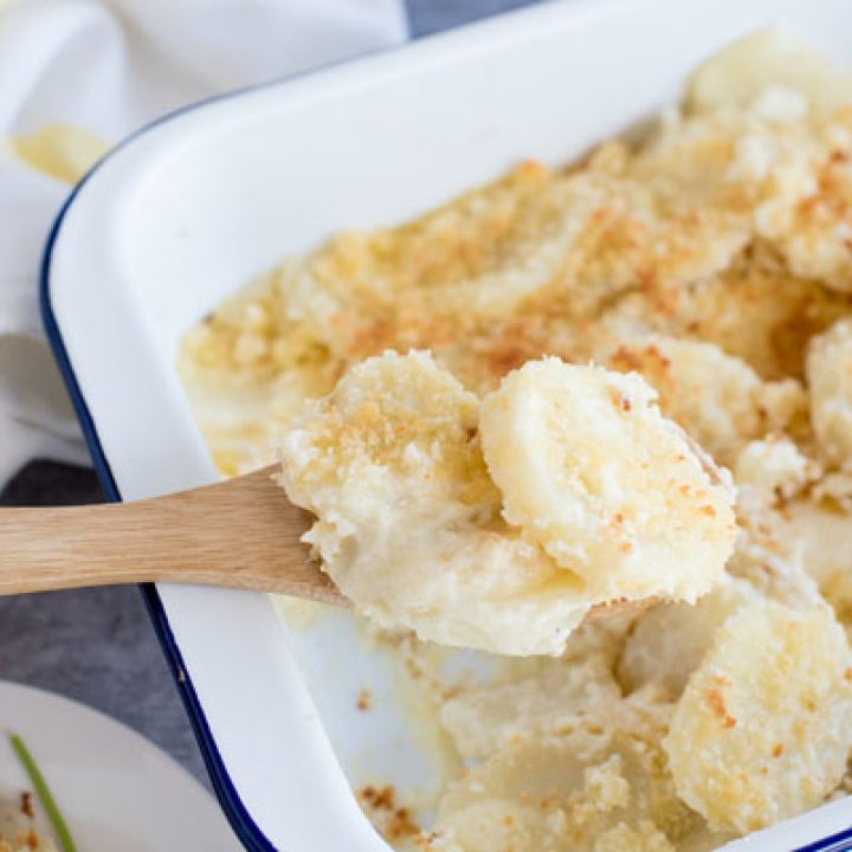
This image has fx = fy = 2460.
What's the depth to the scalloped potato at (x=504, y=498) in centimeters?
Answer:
48.0 centimeters
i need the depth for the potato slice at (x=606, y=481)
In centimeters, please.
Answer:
48.0 centimeters
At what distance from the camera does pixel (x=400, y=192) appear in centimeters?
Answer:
64.3 centimeters
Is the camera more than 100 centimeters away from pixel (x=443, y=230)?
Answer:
No
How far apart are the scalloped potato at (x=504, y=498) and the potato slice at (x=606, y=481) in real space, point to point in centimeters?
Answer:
2.0 centimeters
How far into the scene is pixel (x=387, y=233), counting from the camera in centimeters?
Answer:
64.4 centimeters
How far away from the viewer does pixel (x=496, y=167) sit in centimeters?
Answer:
65.2 centimeters
